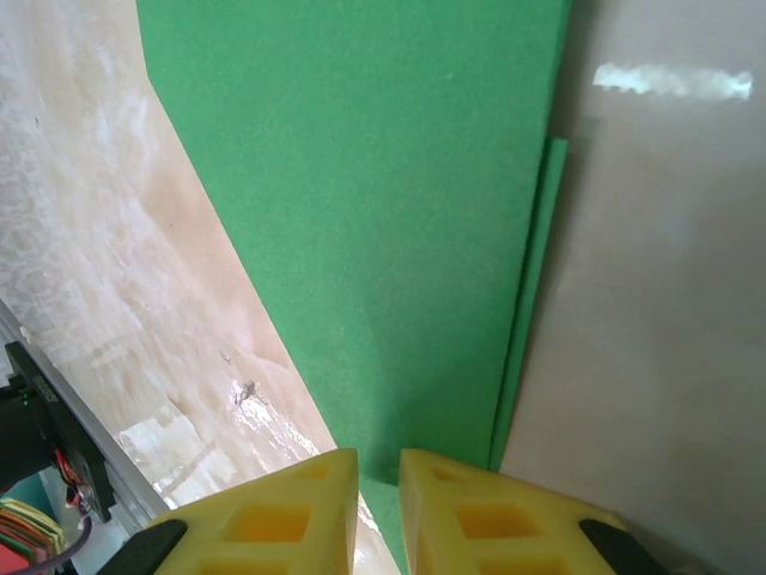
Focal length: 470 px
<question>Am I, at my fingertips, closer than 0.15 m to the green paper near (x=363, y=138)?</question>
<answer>yes</answer>
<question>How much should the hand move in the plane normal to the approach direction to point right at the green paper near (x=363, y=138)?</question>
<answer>0.004 m left and 0.062 m up</answer>
